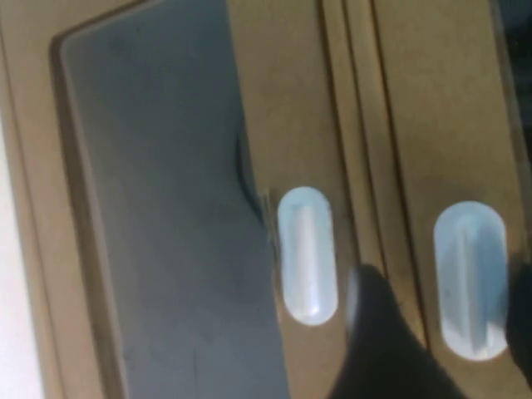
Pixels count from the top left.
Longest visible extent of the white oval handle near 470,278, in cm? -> 3.5 cm
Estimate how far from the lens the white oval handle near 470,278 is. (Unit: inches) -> 4.3 in
